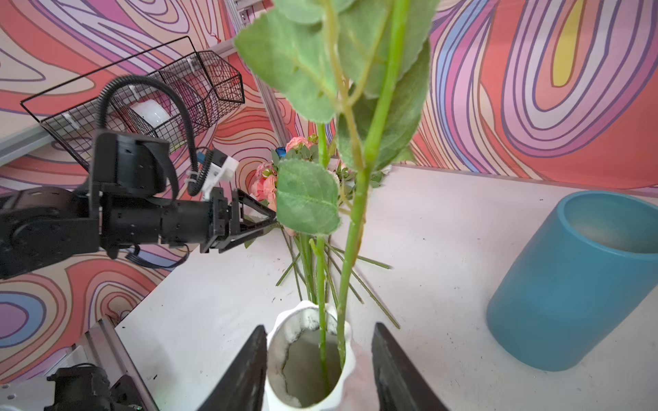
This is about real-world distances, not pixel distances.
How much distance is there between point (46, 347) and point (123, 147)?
1.850ft

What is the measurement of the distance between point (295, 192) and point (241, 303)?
0.458 m

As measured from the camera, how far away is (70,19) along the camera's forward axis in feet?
1.421

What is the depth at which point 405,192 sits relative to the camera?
0.593 metres

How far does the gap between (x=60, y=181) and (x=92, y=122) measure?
0.415 ft

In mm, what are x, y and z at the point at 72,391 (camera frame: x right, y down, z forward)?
(-315, 224, 294)

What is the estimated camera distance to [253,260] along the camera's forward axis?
0.568 m

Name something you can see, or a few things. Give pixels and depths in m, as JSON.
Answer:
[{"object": "blue cylindrical pot", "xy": [577, 281], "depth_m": 0.201}]

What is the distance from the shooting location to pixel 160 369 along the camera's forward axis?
1.422 feet

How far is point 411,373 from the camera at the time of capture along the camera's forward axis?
6.8 centimetres

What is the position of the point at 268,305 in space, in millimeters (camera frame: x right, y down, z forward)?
(-100, 190, 469)

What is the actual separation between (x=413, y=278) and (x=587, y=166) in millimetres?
425

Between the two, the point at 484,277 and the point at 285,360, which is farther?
the point at 484,277

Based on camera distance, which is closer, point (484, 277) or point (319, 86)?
point (319, 86)

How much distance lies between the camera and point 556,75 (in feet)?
1.385

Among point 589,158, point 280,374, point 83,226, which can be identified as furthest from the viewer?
point 589,158

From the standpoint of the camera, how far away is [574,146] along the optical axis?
463mm

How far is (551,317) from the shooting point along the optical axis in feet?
0.777
